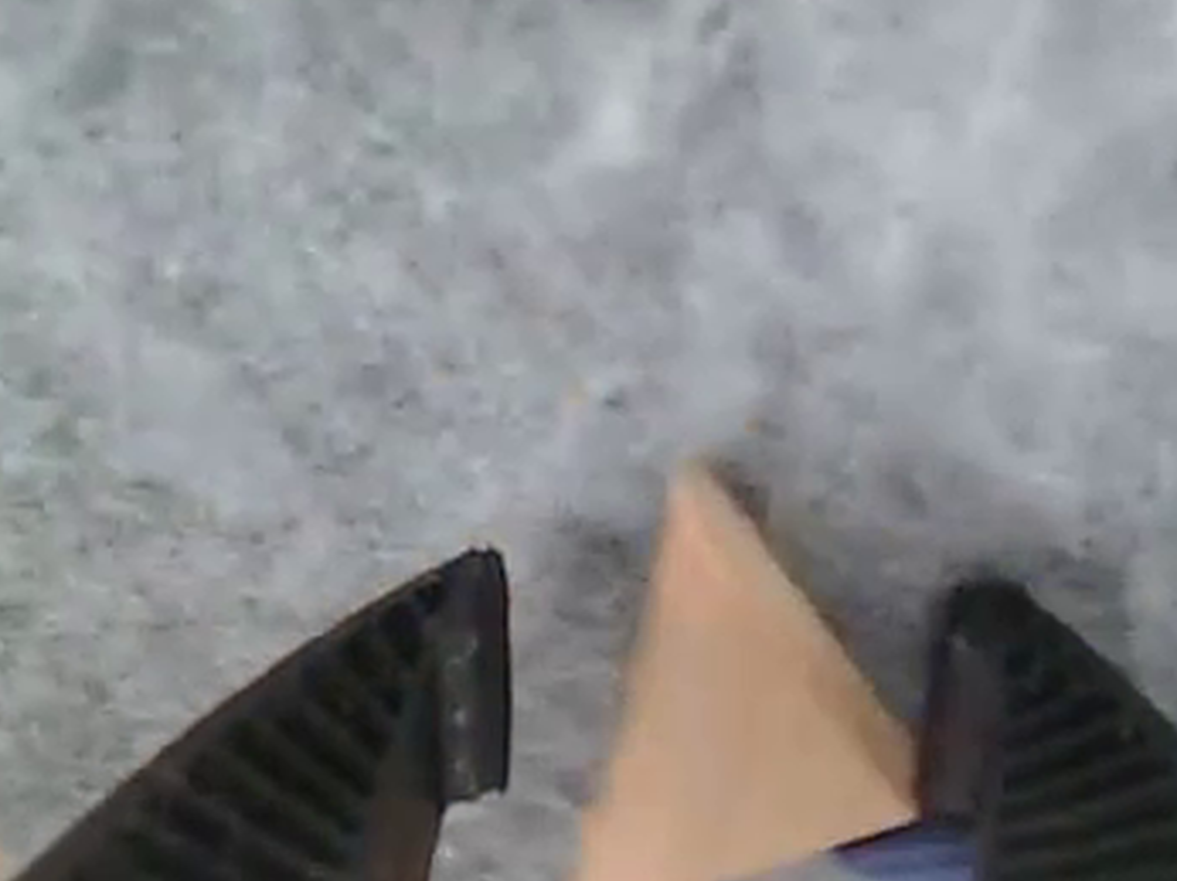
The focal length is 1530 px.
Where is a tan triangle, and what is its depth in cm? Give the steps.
Location: (756, 756)
Endpoints: (627, 691), (910, 765)
Apparent span = √((910 - 627)² + (765 - 691)²) = 293 px
Actual span ≈ 2.3 cm
Depth = focal length × actual span / apparent span = 1530 × 2.3 / 293 = 12.0 cm
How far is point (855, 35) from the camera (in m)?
0.091
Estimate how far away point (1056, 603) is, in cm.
11.1
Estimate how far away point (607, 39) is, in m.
0.094
